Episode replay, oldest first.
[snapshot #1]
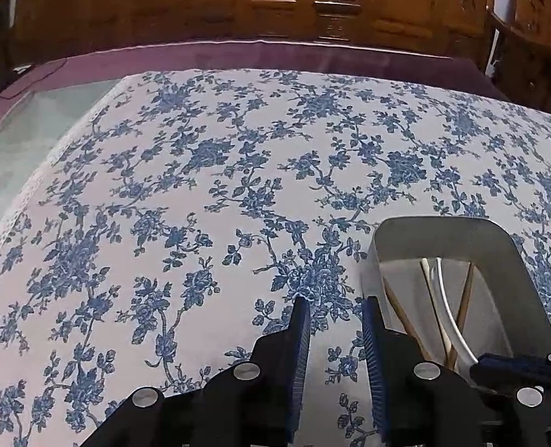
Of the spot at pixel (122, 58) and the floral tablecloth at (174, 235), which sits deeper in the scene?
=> The spot at pixel (122, 58) is farther.
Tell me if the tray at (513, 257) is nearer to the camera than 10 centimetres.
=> No
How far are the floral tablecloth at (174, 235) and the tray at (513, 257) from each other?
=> Around 29.4 centimetres.
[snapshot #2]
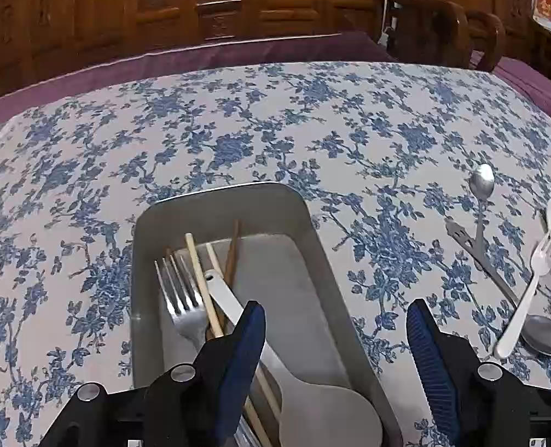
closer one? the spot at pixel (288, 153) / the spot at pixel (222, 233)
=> Pretty sure it's the spot at pixel (222, 233).
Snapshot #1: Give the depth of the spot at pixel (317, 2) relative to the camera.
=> Somewhere near 98.6 centimetres.
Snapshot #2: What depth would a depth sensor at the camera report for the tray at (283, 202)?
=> The tray at (283, 202) sits about 25.4 centimetres away.
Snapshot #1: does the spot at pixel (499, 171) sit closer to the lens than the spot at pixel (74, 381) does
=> No
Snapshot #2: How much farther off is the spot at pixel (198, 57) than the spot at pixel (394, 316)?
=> Looks like 70.4 centimetres.
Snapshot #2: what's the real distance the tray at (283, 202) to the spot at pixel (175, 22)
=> Around 108.6 centimetres, point to point.
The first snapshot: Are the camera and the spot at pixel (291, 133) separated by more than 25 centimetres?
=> Yes
